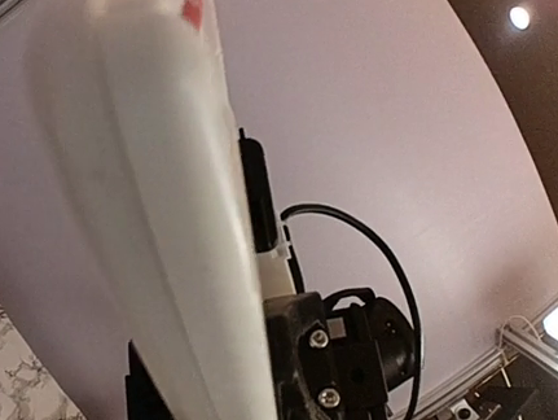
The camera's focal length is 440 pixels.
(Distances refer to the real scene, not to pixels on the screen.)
A straight line from pixel (x=373, y=303) to pixel (x=273, y=288) would be 8.7 centimeters long.
Along the camera's viewing axis, pixel (x=524, y=92) is 209.1 centimeters out.
Pixel (x=439, y=170) lies at roughly 71.5 centimeters from the camera.
Depth-wise, pixel (x=499, y=22) exceeds pixel (x=78, y=318) by 130.8 centimeters.
The z-distance from the camera to pixel (x=273, y=288) is 19.7 centimeters.
